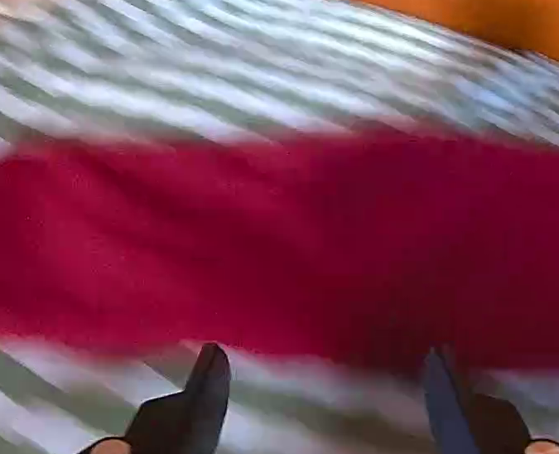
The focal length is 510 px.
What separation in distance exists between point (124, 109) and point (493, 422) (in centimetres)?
23.6

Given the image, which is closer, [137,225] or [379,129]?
[137,225]

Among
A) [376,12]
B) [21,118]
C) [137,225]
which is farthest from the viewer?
[376,12]

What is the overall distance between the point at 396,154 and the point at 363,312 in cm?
9.1

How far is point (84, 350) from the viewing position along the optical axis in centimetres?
16.9

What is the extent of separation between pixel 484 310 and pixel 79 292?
0.164 meters

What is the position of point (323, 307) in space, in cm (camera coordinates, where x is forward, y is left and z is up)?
(19.6, -1.7, -3.1)

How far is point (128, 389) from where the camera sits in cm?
16.2

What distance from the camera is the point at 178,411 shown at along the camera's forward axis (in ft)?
0.298

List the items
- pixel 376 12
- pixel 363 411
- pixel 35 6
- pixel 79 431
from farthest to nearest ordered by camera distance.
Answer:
pixel 376 12 > pixel 35 6 > pixel 363 411 > pixel 79 431

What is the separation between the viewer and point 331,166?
0.241 metres

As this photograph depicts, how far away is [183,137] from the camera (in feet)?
0.820

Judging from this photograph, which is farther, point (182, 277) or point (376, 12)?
point (376, 12)

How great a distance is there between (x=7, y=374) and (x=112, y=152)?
11.5 centimetres

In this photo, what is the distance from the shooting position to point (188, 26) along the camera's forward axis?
0.329 metres

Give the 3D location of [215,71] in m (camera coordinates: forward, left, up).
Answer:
(0.295, 0.039, 0.092)

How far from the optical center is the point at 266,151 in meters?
0.245

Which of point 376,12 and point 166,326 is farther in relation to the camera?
point 376,12

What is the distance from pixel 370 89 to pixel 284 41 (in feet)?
0.241

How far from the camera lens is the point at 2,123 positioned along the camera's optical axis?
0.238m

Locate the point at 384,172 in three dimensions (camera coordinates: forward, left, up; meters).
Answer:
(0.240, -0.050, 0.026)

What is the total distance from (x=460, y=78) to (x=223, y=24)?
0.169 m

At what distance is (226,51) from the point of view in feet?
1.025
